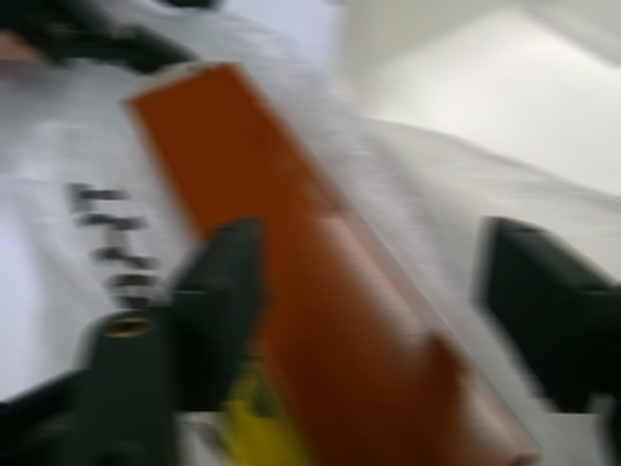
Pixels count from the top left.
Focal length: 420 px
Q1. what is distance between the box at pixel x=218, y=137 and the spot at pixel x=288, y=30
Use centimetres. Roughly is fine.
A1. ~16cm

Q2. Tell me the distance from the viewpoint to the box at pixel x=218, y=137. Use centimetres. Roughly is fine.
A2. ~18cm

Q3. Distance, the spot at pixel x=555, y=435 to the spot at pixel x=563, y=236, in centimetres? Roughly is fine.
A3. ~9cm

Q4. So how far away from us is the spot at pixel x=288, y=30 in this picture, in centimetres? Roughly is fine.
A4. ~29cm

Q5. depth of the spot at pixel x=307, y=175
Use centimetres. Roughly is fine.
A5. ~16cm

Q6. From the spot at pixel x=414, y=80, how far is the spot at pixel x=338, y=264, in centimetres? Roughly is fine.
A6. ~17cm

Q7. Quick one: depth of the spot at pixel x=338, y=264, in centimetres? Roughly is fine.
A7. ~14cm

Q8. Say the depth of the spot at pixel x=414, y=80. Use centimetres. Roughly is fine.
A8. ~26cm

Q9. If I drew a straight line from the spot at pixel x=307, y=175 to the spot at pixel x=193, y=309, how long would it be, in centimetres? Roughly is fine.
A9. ~10cm

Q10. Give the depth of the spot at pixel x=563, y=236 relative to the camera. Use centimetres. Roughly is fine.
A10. ~19cm

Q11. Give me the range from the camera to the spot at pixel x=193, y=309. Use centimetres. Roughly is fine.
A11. ~7cm

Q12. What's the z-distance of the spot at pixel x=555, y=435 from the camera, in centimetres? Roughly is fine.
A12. ~15cm

